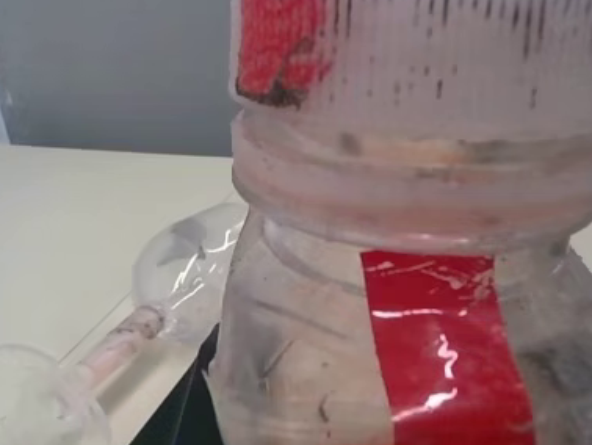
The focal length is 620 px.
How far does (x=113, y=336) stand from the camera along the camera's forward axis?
300mm

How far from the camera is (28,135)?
0.85 m

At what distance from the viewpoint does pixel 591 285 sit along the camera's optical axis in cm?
6.8

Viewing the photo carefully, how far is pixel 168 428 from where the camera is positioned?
0.218 ft

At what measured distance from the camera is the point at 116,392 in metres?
0.32

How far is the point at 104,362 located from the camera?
0.962ft

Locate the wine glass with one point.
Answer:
(105, 359)

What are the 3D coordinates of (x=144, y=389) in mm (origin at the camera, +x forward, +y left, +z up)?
(324, 79, -88)

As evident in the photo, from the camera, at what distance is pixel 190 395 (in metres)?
0.07

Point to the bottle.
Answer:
[433, 408]

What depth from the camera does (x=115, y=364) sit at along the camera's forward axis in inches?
11.69
